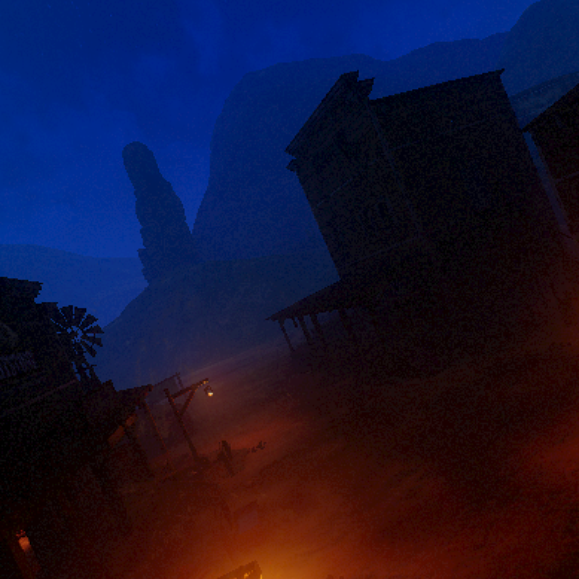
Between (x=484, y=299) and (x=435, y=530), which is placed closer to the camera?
(x=435, y=530)

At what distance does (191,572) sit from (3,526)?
135 inches

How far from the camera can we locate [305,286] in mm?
64343

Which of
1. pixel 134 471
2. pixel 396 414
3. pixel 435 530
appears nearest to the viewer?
pixel 435 530

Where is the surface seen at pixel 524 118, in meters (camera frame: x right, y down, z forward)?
(26.22, -19.14, 49.30)

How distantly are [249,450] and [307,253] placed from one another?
55.4 metres

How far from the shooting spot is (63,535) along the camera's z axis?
13871 millimetres

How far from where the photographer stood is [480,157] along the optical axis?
71.2ft

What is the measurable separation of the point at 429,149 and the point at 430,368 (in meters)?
9.97

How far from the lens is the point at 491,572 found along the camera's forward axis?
23.6 feet

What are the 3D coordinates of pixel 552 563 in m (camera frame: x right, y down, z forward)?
(3.94, 4.08, 6.75)

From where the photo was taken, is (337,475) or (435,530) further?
(337,475)

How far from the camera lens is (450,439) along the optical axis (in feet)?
39.4

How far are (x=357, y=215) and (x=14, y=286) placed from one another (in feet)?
49.7

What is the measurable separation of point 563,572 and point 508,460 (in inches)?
136

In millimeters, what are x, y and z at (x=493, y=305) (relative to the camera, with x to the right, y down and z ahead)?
(9366, 738, 20738)

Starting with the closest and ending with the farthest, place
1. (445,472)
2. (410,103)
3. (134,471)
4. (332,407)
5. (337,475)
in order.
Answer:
1. (445,472)
2. (337,475)
3. (134,471)
4. (332,407)
5. (410,103)

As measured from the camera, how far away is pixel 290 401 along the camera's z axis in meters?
23.6

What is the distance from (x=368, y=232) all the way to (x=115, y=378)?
62.1 m

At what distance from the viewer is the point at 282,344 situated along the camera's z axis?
4750 centimetres

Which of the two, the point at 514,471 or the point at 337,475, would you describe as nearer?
the point at 514,471

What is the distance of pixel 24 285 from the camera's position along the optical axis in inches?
703

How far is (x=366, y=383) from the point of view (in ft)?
67.7
